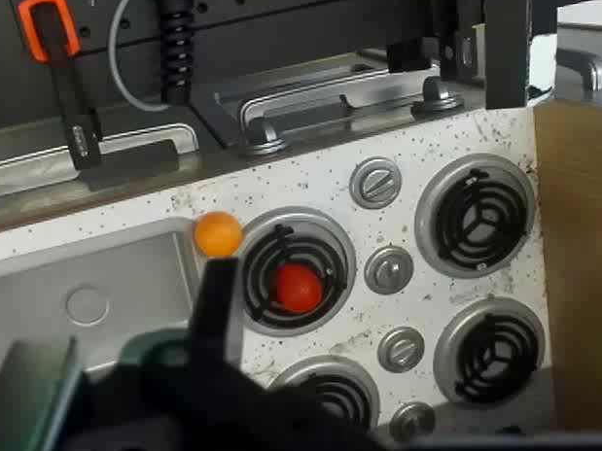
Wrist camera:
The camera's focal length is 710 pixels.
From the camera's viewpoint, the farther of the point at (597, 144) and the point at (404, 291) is the point at (404, 291).
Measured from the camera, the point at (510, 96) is 21.4 inches away.
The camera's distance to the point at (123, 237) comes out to 25.3 inches.
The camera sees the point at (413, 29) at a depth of 20.3 inches.
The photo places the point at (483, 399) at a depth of 31.1 inches.
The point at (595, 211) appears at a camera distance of 25.8 inches.
